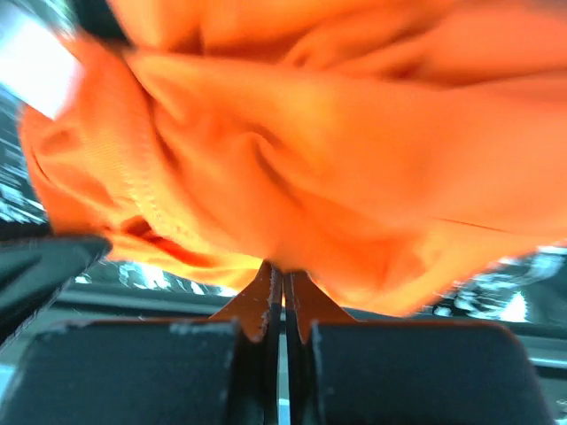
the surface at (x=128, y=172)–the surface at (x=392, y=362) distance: 15 cm.
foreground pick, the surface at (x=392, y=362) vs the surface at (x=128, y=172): The surface at (x=392, y=362).
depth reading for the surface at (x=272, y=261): 14 cm.
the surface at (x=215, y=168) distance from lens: 15 cm.
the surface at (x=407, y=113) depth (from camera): 14 cm.
